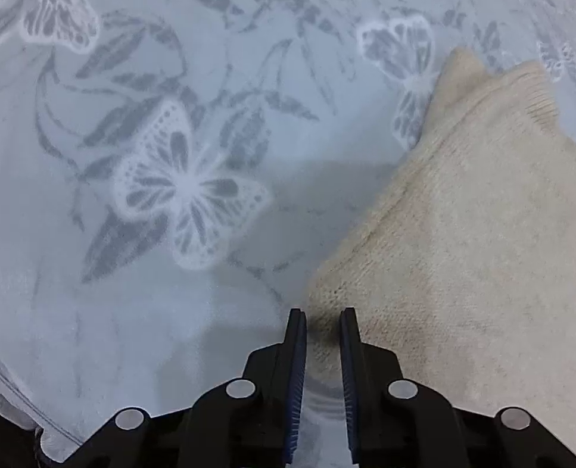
The range from the camera to the spot at pixel column 559, row 358 is 20.9 centimeters.
The depth of the spot at pixel column 528, row 172 exceeds that of the spot at pixel column 287, row 275 by 6.1 centimeters.
The spot at pixel column 455, row 50 lies at roughly 23.6 centimeters from the camera.
Of the spot at pixel column 81, row 99 and the spot at pixel column 359, row 388, nearest the camera position is the spot at pixel column 359, row 388.
